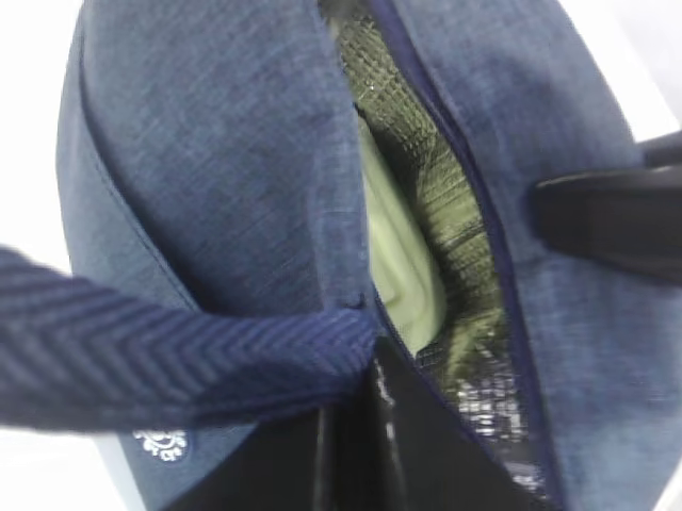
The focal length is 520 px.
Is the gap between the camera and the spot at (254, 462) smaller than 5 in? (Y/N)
Y
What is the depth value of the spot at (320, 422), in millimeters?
83 mm
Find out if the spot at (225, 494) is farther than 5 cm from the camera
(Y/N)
Y
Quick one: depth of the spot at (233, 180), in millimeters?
118 mm
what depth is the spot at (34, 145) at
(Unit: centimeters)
29.6 cm
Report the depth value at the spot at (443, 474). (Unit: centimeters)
7.2 cm
